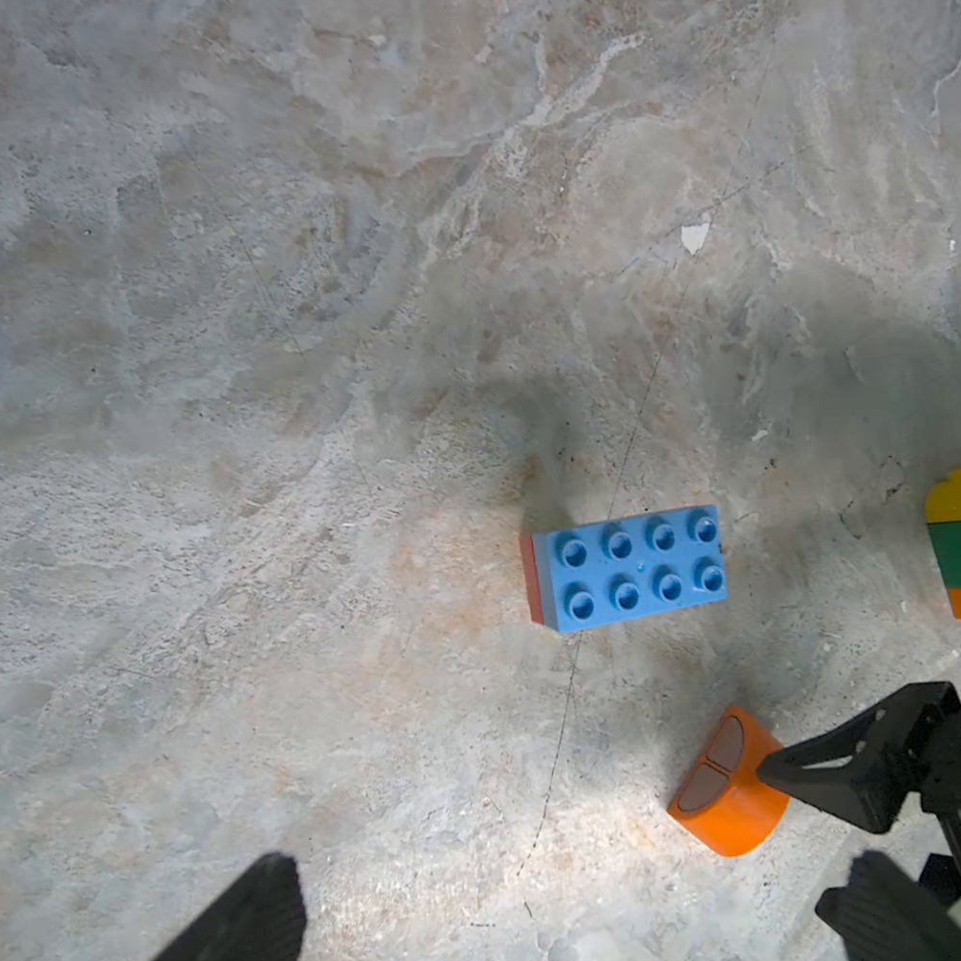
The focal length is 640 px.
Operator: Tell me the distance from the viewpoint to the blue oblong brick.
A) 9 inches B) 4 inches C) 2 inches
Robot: A
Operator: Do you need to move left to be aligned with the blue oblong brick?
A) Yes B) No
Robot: B
